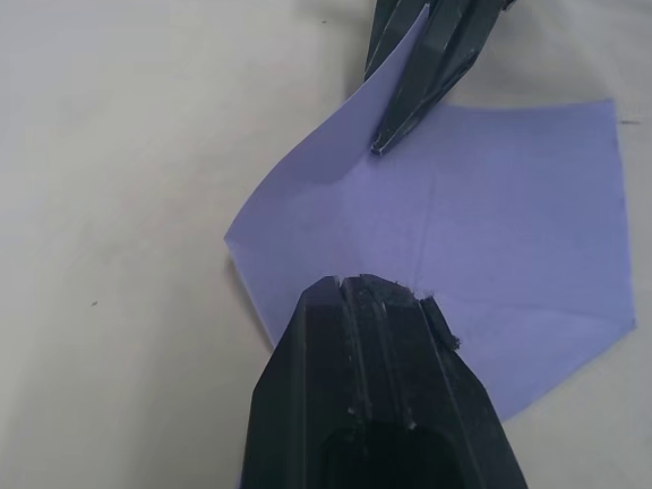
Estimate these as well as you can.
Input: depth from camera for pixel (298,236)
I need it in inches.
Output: About 4.4in.
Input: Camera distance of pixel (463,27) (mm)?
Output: The depth is 119mm.
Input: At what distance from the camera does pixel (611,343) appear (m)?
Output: 0.101m, roughly.
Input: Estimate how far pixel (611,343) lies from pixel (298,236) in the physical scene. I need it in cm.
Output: Around 7.7cm.
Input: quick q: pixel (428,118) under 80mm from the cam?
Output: no
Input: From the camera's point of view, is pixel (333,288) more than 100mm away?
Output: no
